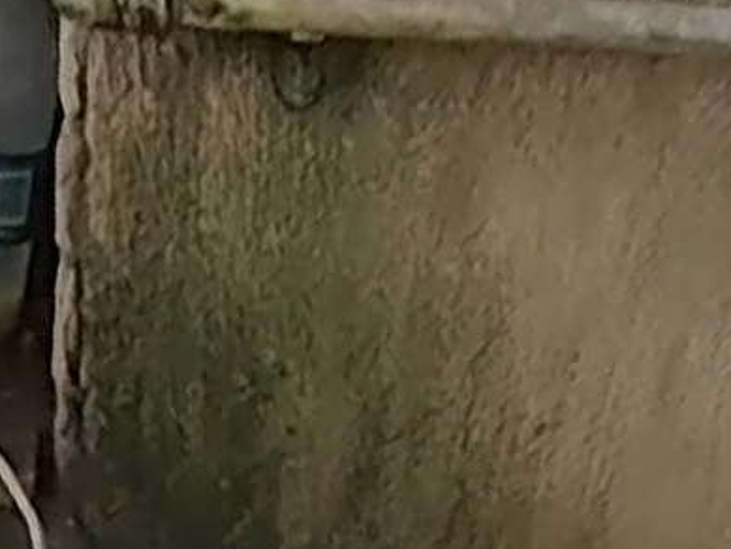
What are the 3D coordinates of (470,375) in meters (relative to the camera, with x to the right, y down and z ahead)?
(0.053, 0.050, 0.690)

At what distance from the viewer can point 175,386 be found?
661mm

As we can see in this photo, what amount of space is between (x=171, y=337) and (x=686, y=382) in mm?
267

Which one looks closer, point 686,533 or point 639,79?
point 639,79

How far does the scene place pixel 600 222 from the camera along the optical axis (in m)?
0.684

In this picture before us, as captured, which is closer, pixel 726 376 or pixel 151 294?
pixel 151 294

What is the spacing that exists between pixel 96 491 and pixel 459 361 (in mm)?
185

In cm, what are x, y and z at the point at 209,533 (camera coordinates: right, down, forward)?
(-7.6, 12.6, 68.2)

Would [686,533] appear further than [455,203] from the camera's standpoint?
Yes

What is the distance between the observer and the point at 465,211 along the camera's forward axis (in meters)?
0.666

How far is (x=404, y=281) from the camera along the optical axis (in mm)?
672

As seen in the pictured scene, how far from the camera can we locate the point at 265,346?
66.5 centimetres

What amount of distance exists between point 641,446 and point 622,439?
12 millimetres

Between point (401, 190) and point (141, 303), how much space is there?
132 millimetres

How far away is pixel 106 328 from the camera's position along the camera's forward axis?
646 millimetres

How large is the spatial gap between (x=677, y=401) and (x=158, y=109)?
1.001ft

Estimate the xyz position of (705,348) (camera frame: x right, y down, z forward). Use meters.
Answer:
(0.178, 0.039, 0.715)

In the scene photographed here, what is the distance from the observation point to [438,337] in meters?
0.681

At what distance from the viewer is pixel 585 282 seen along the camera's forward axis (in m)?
0.691

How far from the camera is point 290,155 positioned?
0.644 m

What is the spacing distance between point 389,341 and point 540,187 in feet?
0.344
